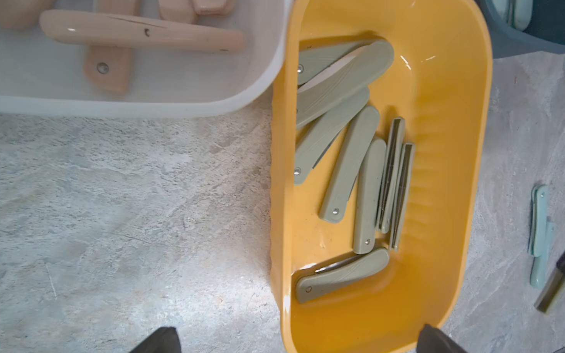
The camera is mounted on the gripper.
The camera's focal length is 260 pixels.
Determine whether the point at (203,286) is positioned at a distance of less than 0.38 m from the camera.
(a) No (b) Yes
(b)

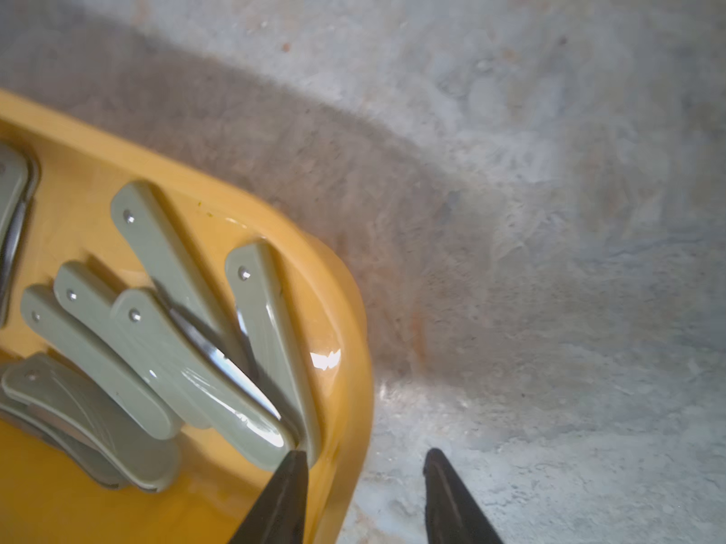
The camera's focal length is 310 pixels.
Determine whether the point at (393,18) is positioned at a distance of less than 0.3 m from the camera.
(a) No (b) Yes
(b)

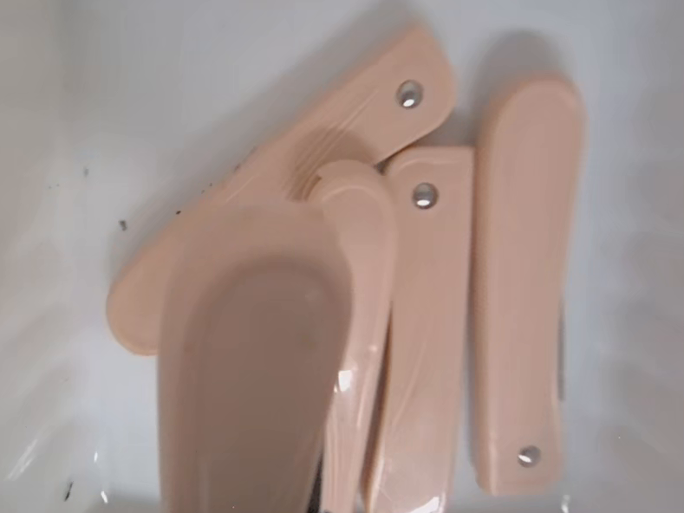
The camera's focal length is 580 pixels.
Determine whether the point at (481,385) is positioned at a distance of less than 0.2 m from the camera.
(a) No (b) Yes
(b)

